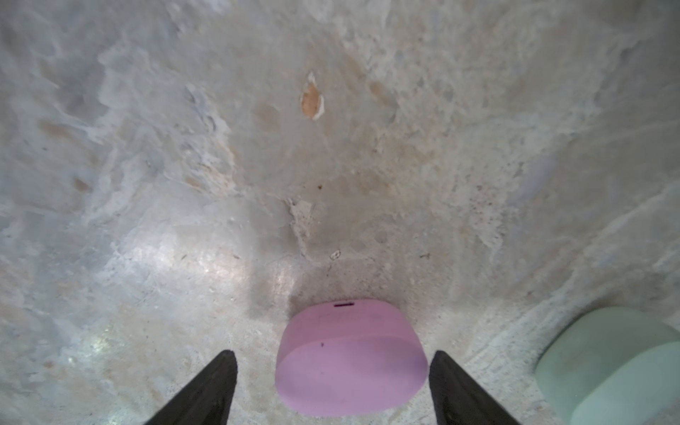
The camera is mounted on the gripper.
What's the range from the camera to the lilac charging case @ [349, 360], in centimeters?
~8.8 cm
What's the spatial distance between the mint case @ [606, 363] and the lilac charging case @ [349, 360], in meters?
~0.110 m
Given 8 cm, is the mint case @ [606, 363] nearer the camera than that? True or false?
False
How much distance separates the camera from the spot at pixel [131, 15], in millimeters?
~69 mm
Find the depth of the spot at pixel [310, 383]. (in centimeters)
~9.0 cm
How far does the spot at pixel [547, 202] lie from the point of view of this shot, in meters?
~0.094 m
